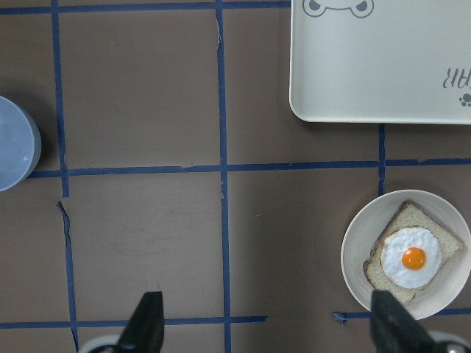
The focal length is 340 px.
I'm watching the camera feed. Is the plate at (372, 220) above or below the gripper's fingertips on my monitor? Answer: above
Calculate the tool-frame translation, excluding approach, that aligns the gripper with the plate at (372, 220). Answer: right 190 mm, down 48 mm
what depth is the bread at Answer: about 505 mm
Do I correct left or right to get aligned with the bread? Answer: right
